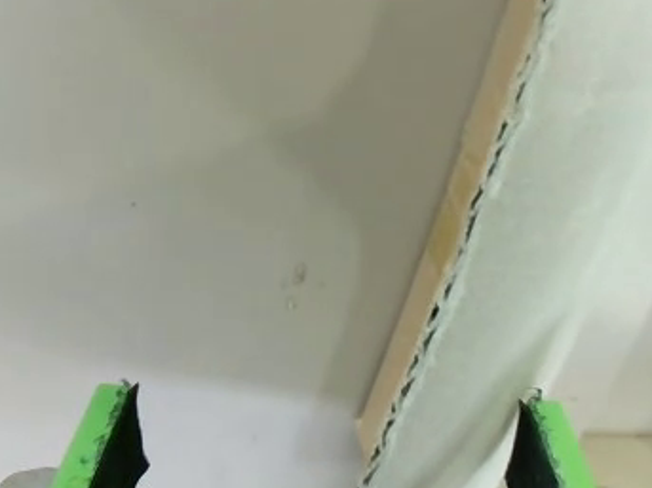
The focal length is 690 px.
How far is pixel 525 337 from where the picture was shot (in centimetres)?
13.8

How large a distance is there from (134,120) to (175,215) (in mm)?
41

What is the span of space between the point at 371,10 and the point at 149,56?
3.16 inches

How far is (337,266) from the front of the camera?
0.927 feet

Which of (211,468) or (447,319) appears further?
(211,468)

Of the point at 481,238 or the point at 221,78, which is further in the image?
the point at 221,78

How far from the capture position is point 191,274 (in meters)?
0.271

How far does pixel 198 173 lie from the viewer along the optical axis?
252 mm

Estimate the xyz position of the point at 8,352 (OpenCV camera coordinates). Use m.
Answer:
(-0.135, 0.047, 0.270)

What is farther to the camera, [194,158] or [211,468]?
[211,468]

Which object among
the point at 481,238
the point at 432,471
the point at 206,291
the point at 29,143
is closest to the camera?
the point at 481,238

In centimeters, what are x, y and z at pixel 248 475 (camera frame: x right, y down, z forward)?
(-3.8, 11.5, 32.8)

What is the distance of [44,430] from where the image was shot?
0.962 feet

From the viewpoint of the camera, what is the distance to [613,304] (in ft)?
1.028

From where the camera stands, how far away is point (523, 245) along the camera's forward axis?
12.3 centimetres

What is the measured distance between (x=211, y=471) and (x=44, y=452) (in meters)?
0.082

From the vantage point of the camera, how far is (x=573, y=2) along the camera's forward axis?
10.2cm

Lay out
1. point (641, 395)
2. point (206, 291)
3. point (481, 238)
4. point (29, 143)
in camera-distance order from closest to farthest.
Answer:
1. point (481, 238)
2. point (29, 143)
3. point (206, 291)
4. point (641, 395)

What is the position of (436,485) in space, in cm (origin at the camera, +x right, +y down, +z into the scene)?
(2.5, 5.2, 14.3)

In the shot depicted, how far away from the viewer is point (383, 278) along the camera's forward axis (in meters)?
0.290

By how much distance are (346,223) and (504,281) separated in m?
0.154

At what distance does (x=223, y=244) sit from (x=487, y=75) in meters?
0.122

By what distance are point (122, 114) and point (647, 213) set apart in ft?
0.753
